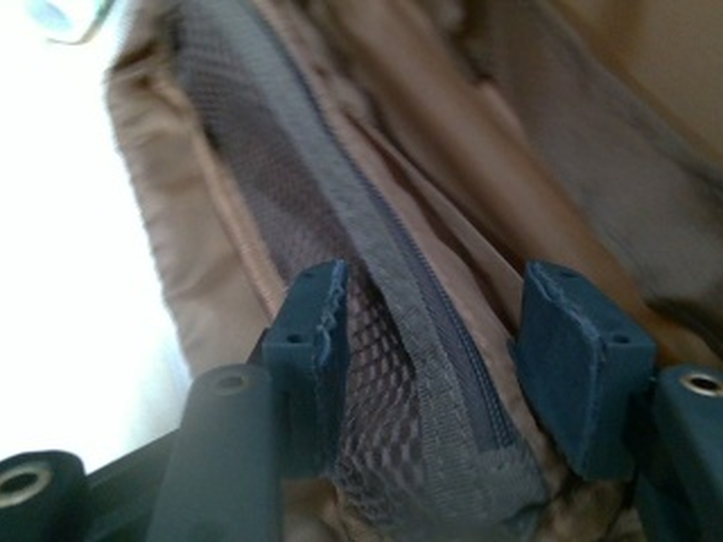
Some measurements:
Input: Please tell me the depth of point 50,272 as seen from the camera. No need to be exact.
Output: 17 cm.
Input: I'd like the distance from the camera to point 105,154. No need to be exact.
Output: 19 cm.
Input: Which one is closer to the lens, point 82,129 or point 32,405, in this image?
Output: Point 32,405.
